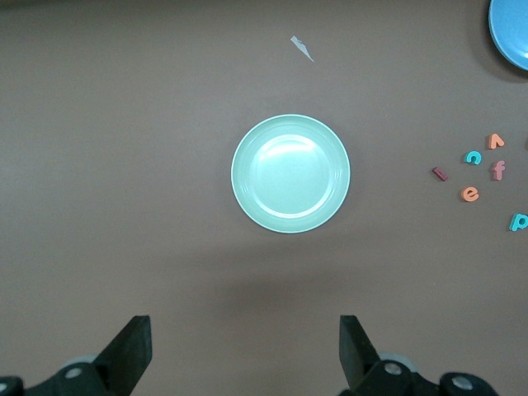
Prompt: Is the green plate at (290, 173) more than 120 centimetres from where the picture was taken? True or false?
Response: false

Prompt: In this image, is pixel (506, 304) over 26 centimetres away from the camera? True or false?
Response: true

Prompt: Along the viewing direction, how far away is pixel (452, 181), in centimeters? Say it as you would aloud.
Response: fifty-five centimetres

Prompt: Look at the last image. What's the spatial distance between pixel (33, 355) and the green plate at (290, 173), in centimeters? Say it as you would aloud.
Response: fifty-eight centimetres

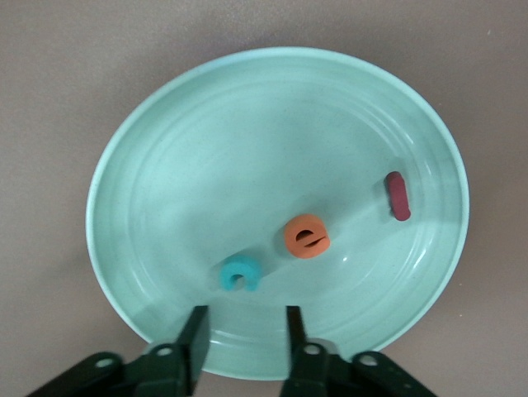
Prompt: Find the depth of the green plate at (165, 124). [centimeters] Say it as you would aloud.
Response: fourteen centimetres

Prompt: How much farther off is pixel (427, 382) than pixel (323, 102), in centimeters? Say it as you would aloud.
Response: eleven centimetres

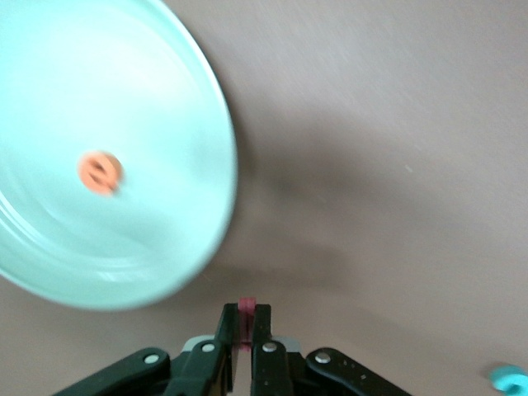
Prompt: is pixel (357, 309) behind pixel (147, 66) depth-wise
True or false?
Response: true

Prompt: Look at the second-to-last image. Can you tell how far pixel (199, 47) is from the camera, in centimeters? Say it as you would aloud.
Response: fifteen centimetres

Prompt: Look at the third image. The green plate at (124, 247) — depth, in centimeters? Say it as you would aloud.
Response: twenty-one centimetres

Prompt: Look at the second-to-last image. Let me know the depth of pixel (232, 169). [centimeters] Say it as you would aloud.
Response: seventeen centimetres

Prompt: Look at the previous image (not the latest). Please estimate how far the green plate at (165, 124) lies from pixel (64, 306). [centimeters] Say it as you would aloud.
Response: fourteen centimetres

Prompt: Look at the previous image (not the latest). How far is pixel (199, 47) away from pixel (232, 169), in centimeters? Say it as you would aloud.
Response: six centimetres

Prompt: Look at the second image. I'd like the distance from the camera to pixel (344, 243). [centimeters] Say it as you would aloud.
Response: nineteen centimetres

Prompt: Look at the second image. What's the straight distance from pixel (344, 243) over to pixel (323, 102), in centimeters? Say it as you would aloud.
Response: eight centimetres

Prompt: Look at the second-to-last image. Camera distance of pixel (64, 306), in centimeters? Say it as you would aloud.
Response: twenty centimetres

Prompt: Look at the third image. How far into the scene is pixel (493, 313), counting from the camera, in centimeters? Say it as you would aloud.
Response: twenty centimetres

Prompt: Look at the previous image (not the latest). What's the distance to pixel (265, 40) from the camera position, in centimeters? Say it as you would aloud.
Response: fifteen centimetres

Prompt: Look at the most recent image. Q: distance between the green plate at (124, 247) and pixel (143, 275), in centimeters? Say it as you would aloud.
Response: two centimetres

